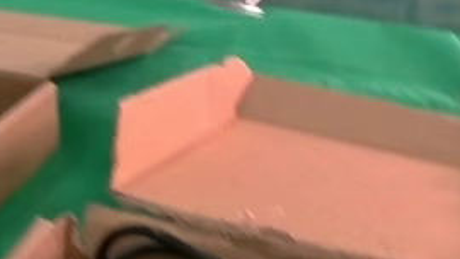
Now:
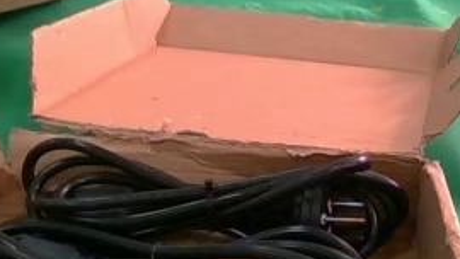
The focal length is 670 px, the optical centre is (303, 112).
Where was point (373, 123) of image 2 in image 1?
out of view
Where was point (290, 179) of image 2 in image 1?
out of view
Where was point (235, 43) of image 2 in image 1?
[317, 124]
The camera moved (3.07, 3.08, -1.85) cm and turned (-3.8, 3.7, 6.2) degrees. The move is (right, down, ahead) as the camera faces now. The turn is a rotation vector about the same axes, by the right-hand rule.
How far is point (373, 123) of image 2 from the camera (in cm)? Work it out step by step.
Same point in image 1: out of view, so can't triangulate
Depth ≈ 42.1 cm
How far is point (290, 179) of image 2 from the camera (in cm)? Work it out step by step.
Same point in image 1: out of view, so can't triangulate
Depth ≈ 32.5 cm
